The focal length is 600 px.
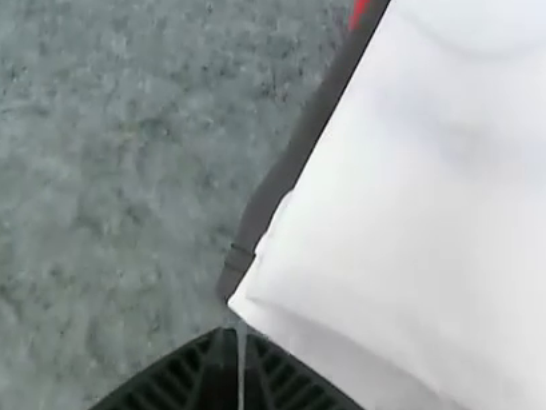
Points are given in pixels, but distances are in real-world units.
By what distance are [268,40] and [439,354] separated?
17.1cm

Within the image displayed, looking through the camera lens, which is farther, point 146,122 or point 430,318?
point 146,122

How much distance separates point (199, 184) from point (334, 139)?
0.08m

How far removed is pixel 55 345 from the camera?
239mm

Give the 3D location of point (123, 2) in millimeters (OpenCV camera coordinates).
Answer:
(-69, -94, 289)

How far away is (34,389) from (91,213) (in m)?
0.07

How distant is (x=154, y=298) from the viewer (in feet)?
0.81

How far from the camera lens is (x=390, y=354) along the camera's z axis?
17.7 cm

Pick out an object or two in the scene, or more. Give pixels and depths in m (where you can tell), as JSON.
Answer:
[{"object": "white shirt", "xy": [509, 182], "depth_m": 0.189}, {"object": "dark shirt", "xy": [303, 148]}]

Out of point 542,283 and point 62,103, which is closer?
point 542,283

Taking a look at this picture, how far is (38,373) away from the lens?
0.23 m

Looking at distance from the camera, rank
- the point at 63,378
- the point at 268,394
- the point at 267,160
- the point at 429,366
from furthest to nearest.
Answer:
the point at 267,160 > the point at 63,378 > the point at 429,366 > the point at 268,394

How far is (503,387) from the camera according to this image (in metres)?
0.17

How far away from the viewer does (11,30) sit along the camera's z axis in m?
0.28

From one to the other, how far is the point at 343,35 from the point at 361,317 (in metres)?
0.15

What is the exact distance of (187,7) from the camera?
289mm

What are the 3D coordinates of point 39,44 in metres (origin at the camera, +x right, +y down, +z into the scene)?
(-0.105, -0.072, 0.280)

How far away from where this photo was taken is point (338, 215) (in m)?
0.19
